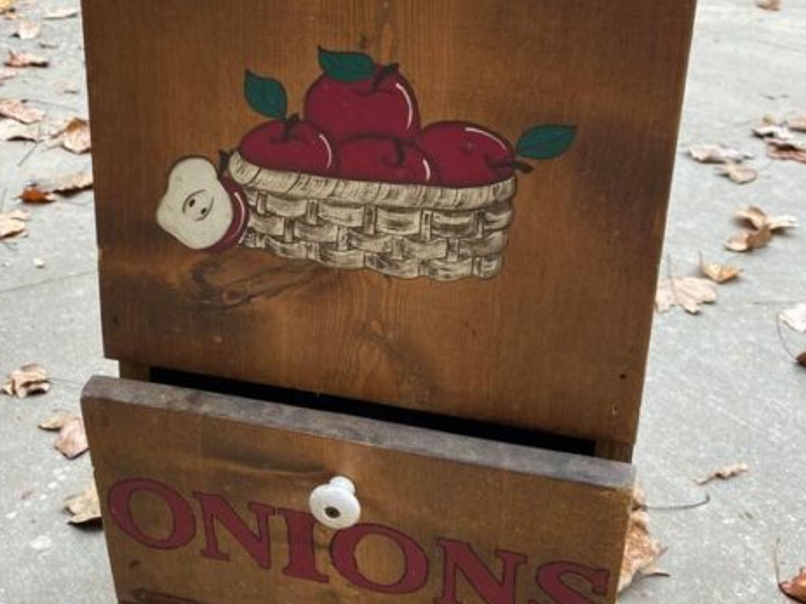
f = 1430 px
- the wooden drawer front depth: 99.5 cm
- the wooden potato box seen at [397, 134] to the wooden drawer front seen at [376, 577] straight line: 32.1 cm
